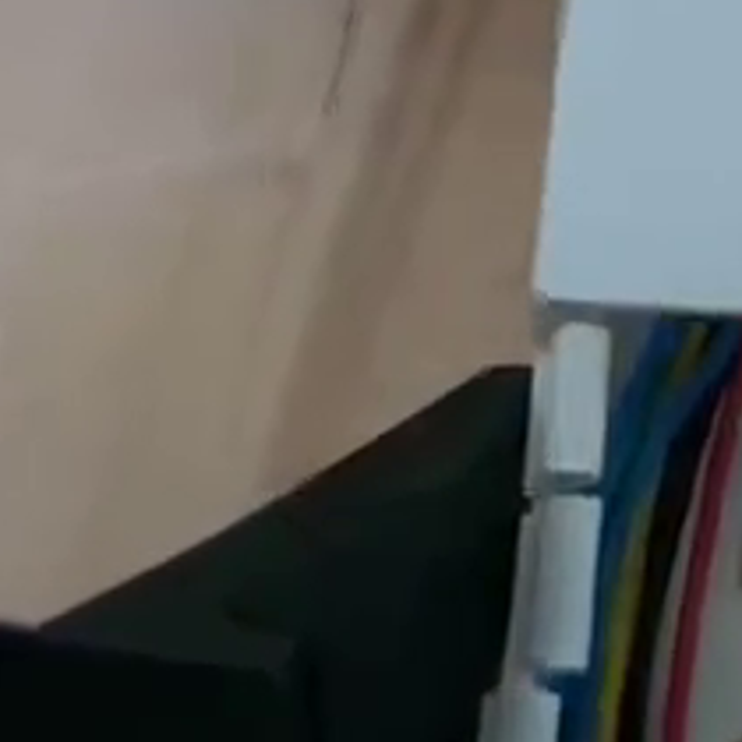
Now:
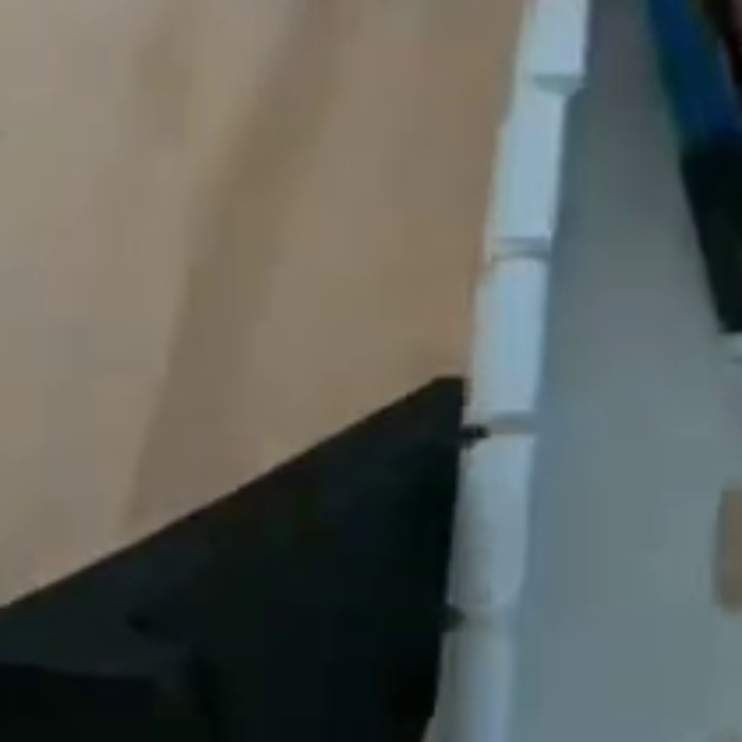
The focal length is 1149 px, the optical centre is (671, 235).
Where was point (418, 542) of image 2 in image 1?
on the gripper
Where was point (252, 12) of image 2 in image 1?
hidden
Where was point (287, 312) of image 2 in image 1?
out of view
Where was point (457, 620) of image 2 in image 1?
on the gripper
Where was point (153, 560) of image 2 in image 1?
on the gripper
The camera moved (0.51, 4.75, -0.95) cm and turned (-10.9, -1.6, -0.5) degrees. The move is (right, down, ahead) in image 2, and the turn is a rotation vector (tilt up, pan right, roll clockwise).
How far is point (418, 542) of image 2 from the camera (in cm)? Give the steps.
Same point in image 1: it moves with the camera, so can't triangulate
Depth ≈ 8.4 cm
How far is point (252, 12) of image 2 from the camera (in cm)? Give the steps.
Same point in image 1: hidden, so can't triangulate
Depth ≈ 14.3 cm
